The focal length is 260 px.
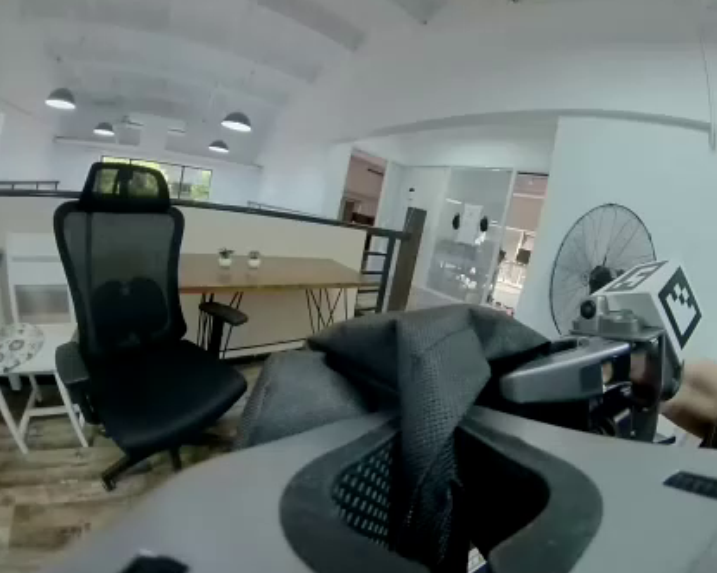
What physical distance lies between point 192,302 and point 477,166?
4.144 meters

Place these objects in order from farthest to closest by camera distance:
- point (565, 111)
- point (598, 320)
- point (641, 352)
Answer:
point (565, 111) > point (598, 320) > point (641, 352)

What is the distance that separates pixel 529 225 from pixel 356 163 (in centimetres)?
327.9

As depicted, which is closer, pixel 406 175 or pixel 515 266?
pixel 515 266

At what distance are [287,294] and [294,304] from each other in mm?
91

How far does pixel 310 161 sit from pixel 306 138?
0.427 metres

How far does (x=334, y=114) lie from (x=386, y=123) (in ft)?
4.329

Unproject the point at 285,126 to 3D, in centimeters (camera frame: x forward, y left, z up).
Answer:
(480.2, 156.2, 313.0)

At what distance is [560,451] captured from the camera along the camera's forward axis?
0.179 feet

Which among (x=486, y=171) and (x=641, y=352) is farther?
(x=486, y=171)

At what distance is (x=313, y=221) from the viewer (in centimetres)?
180.3

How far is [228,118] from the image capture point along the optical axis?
3756 millimetres

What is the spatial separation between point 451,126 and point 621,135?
5.489 ft

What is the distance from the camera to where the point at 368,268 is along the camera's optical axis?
247.5 cm

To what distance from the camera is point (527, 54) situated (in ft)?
4.469

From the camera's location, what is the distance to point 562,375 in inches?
5.20

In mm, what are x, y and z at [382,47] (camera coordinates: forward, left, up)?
(2810, -145, 3253)

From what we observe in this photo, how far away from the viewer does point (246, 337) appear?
5.553 ft

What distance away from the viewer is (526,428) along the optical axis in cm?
7.0

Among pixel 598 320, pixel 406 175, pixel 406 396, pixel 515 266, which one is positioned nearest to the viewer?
pixel 406 396

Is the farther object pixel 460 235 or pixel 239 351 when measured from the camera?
pixel 460 235

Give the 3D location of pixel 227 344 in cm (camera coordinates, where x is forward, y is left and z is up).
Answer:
(163.9, 84.2, -36.3)

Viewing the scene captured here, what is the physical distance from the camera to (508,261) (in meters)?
3.543
